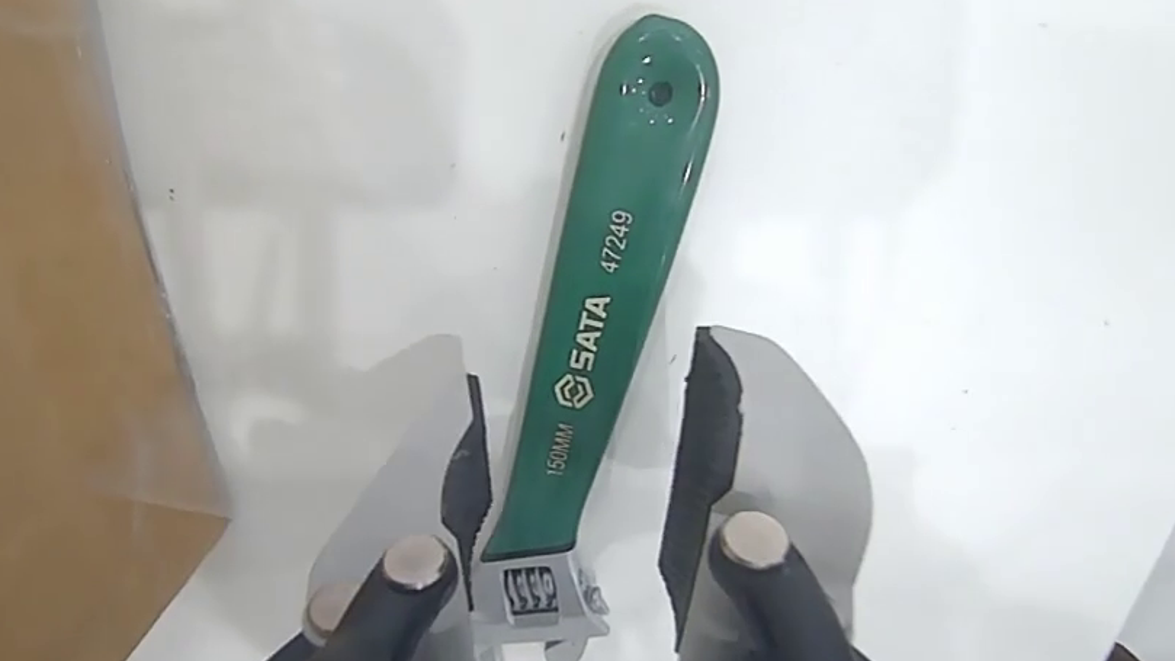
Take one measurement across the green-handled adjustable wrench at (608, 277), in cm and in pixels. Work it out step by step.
Actual size ≈ 12.3 cm
Edge pixels: (531, 640), (664, 17)
Size in the image = √((664 - 531)² + (640 - 17)²) = 637 px
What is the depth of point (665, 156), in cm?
11.9
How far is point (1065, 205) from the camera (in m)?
0.126
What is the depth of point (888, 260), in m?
0.132
